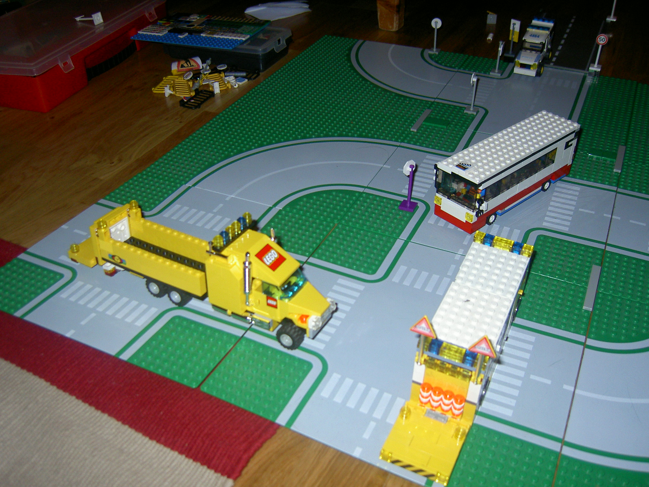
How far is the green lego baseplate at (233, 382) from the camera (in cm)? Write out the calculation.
Edge pixels: (152, 335), (294, 392)
Physical size ≈ 12.1 cm
Size in the image = √((294 - 152)² + (392 - 335)²) = 153 px
Focal length ≈ 640 px
Distance = focal length · physical size / size in the image = 640 · 12.1 / 153 = 50.6 cm
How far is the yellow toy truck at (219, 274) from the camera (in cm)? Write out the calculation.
Edge pixels: (98, 218), (335, 310)
Physical size ≈ 22.2 cm
Size in the image = √((335 - 98)² + (310 - 218)²) = 254 px
Distance = focal length · physical size / size in the image = 640 · 22.2 / 254 = 55.9 cm
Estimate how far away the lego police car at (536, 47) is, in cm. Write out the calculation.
Edge pixels: (546, 18), (526, 75)
Physical size ≈ 9.2 cm
Size in the image = √((546 - 526)² + (75 - 18)²) = 60 px
Distance = focal length · physical size / size in the image = 640 · 9.2 / 60 = 98.1 cm
